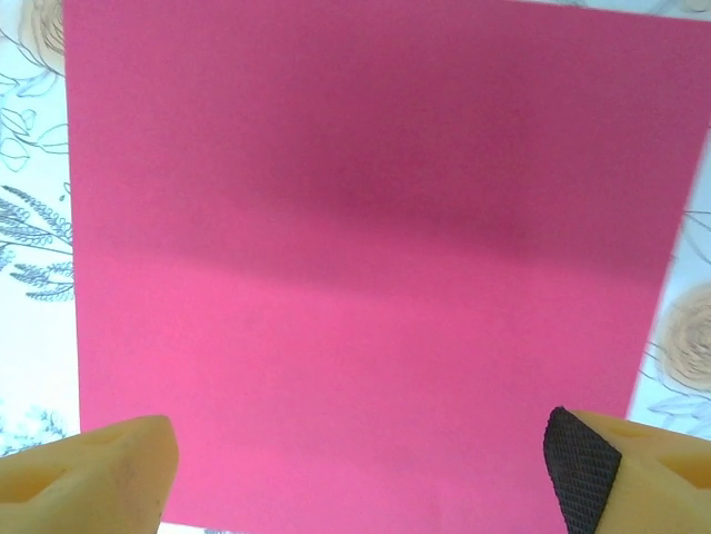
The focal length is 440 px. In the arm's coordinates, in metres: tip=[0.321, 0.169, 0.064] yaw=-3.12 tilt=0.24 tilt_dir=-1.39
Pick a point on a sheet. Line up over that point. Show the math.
Sheet: at (367, 279)
Spot straight below the gripper: (367, 342)
Gap right in the image ≈ -0.001 m
Gap up in the image ≈ 0.021 m
Image right, in the arm's axes = (cos(yaw), sin(yaw)) = (cos(-3.12), sin(-3.12)) = (-1.000, -0.022)
Image up, in the arm's axes = (-sin(yaw), cos(yaw)) = (0.022, -1.000)
Move = gap right * image right + gap up * image up = -0.001 * (-1.000, -0.022) + 0.021 * (0.022, -1.000) = (0.001, -0.021) m
Goal = tip + move = (0.321, 0.169) + (0.001, -0.021) = (0.322, 0.148) m
Length of the move = sqrt(0.001^2 + (-0.021)^2) = 0.021 m
Lined up before the move (within 0.02 m)? 0.021 >= 0.02, so no
